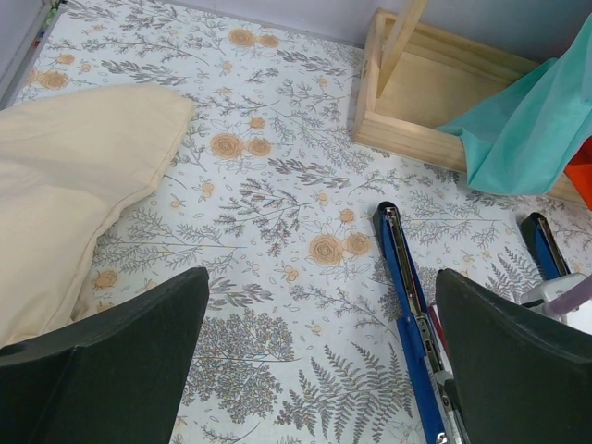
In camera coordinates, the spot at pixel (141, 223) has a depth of 443 millimetres.
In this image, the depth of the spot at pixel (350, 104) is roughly 581 millimetres.
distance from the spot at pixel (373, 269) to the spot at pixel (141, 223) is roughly 263 millimetres
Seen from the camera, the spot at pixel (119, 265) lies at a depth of 418 millimetres.
